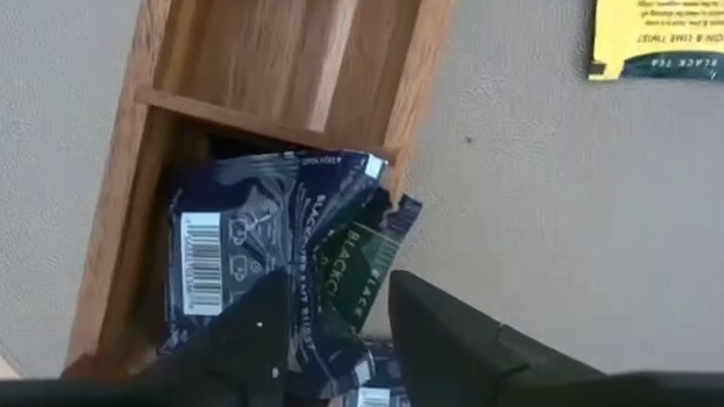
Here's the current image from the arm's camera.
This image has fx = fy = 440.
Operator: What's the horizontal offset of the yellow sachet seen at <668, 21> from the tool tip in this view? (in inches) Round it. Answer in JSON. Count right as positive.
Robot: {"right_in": 5}
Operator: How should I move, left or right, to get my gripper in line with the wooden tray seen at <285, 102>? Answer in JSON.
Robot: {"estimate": "left"}
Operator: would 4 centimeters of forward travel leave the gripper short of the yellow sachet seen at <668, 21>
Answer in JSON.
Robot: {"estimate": true}
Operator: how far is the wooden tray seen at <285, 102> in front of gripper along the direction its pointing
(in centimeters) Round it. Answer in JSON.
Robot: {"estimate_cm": 6}
